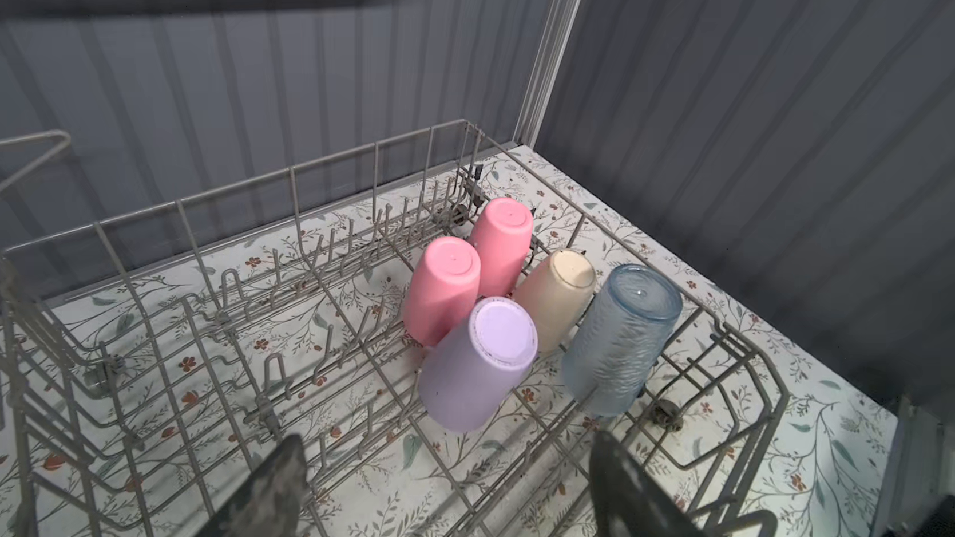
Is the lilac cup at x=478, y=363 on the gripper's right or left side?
right

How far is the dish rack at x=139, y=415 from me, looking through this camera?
381 mm

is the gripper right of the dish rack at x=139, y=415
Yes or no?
yes

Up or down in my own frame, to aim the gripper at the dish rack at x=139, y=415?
down

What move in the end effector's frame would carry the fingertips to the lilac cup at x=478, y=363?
28 mm right / 132 mm down / 165 mm forward

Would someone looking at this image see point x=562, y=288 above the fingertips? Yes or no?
yes

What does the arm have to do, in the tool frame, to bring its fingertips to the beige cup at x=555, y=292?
116 mm right / 141 mm down / 267 mm forward

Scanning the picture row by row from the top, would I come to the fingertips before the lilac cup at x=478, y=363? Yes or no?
no

